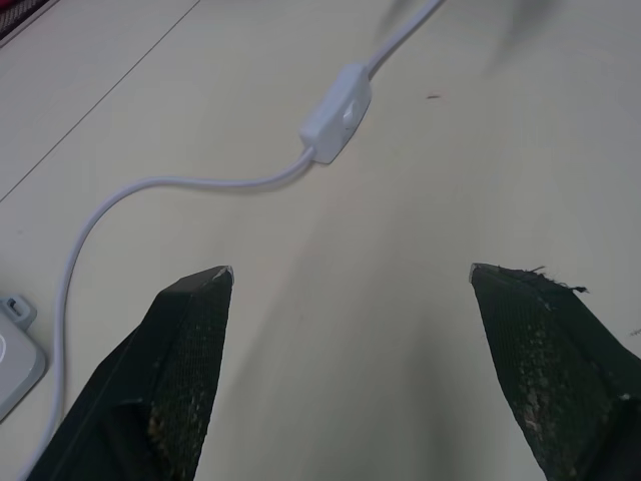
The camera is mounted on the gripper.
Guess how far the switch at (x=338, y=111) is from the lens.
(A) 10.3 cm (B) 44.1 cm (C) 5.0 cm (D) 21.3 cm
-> D
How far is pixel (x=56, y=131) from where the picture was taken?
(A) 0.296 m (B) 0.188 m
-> A
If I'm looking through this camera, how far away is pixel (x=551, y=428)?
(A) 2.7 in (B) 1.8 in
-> A
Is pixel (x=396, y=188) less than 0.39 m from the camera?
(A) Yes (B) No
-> A
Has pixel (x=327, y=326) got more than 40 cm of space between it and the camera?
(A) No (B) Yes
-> A
